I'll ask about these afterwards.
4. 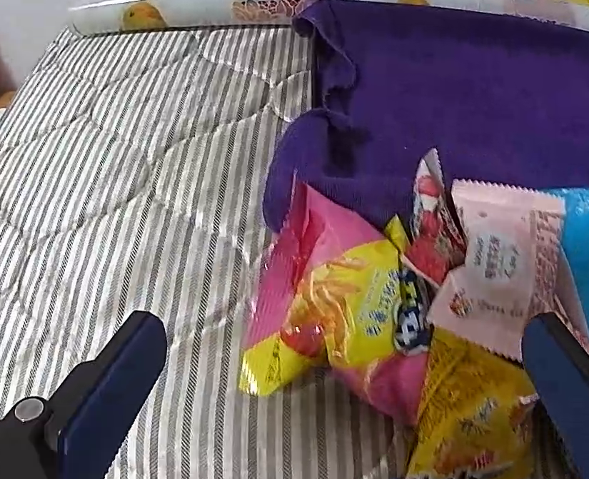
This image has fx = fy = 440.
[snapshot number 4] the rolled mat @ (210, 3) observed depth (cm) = 34.4
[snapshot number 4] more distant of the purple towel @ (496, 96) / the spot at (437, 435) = purple towel @ (496, 96)
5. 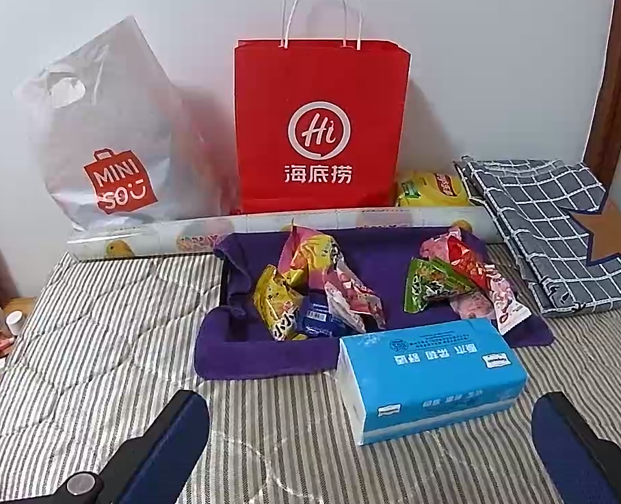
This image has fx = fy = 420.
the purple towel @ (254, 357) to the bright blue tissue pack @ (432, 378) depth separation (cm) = 6.4
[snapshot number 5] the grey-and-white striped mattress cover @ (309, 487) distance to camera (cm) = 30.2
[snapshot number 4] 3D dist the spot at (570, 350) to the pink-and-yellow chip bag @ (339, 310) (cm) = 10.0
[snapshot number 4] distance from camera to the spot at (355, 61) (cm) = 33.3
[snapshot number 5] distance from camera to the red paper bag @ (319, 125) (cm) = 55.5
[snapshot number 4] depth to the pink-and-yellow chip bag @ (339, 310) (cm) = 17.3
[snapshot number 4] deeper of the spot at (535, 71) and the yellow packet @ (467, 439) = spot at (535, 71)
